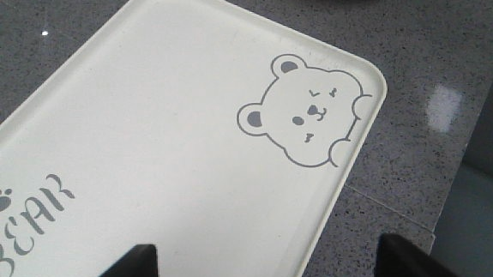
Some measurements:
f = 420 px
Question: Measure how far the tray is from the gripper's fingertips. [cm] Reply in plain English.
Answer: Roughly 25.7 centimeters.

